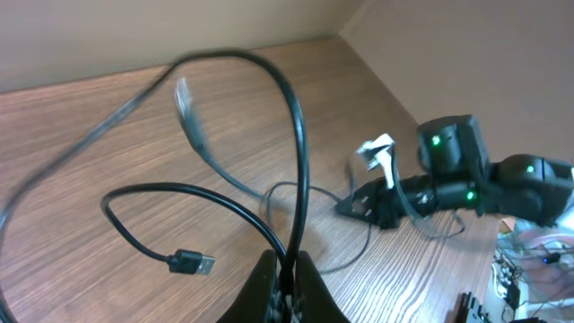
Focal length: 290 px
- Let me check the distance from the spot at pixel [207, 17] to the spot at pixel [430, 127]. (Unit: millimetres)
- about 421 millimetres
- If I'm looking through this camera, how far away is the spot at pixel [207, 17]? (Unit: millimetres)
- about 522 millimetres
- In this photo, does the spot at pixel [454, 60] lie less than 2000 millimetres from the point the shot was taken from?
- yes
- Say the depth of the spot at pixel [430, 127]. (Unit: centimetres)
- about 37.0 centimetres
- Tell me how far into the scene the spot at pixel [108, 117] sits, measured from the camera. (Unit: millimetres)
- about 430 millimetres
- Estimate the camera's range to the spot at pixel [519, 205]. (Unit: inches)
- about 12.7 inches
